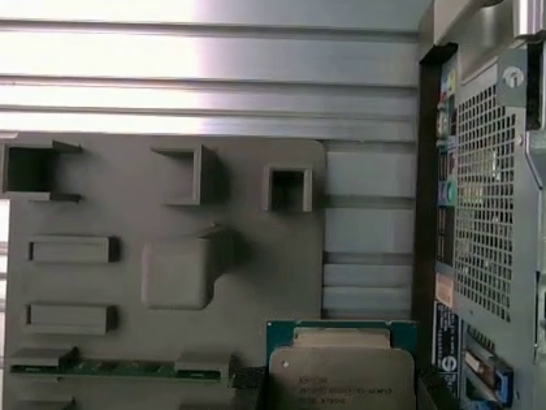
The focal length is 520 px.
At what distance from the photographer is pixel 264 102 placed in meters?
0.367

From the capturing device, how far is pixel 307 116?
1.198ft

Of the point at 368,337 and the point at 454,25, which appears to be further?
the point at 454,25

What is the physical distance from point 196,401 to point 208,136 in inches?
7.26

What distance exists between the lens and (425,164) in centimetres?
34.3

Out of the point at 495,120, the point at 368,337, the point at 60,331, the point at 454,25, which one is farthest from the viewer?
the point at 60,331

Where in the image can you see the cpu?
(338, 409)

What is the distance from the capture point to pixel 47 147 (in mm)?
335

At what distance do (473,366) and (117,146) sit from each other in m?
0.276

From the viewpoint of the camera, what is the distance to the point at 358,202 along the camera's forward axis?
0.364 m

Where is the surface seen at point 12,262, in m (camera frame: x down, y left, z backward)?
(0.039, 0.180, -0.371)

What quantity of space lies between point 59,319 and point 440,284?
0.255m

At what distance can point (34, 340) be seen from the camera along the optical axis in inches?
14.56

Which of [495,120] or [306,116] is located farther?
[306,116]

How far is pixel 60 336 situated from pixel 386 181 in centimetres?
25.1

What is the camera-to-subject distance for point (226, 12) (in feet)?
1.204

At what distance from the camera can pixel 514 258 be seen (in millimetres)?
216

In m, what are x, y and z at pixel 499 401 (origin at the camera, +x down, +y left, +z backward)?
(0.086, -0.099, -0.220)
